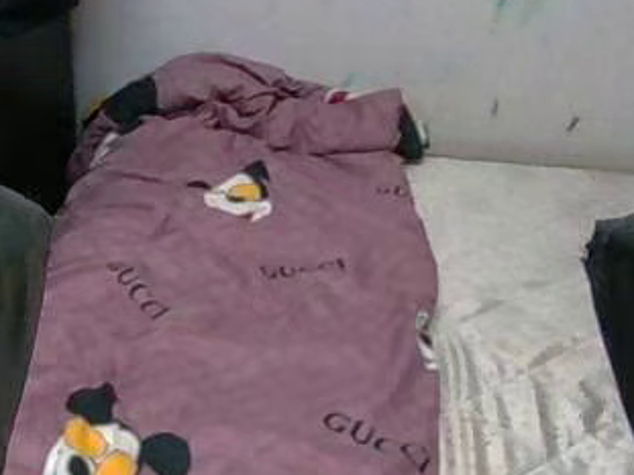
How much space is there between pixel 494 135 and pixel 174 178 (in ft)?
1.693

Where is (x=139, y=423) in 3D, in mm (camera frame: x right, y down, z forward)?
(-145, 150, 673)

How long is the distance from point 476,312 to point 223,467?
36.5 cm

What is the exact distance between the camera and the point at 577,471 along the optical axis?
69.7 cm

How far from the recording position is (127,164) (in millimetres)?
1081

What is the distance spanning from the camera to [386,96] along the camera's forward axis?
3.830 ft

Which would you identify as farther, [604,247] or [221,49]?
[221,49]

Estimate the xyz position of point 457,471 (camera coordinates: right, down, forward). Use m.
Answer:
(0.111, 0.187, 0.686)

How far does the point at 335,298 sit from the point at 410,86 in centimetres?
51.7

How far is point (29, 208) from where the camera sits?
0.303 feet

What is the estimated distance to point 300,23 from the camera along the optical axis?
122.5 cm

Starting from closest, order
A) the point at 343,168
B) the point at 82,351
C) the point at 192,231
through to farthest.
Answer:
the point at 82,351 → the point at 192,231 → the point at 343,168

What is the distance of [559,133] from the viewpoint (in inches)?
50.01

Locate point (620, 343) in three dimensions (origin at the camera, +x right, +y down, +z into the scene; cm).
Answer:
(3.5, 1.2, 10.0)

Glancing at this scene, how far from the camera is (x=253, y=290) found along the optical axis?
85.1cm

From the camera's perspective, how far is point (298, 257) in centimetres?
90.6

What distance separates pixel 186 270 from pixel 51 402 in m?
0.225

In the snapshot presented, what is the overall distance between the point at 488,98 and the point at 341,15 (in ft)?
0.830

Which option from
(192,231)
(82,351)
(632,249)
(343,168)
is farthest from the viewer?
(343,168)

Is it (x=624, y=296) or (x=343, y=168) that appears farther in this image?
(x=343, y=168)

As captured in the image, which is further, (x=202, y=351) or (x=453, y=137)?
(x=453, y=137)

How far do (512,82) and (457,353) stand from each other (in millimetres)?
557

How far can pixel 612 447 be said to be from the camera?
0.727 meters
